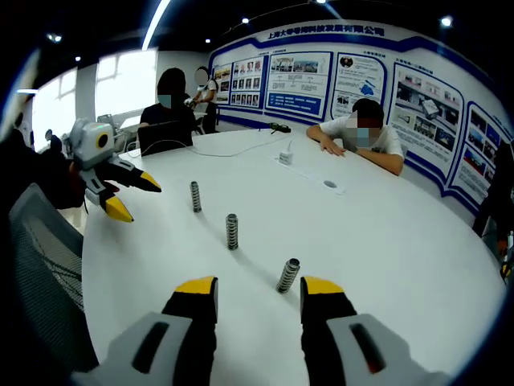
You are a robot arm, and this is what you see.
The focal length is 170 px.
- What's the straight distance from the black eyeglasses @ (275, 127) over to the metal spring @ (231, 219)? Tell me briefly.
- Best guess: 98.5 centimetres.
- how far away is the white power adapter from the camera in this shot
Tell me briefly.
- 51.6 centimetres from the camera.
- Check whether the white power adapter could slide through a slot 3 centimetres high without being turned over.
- No.
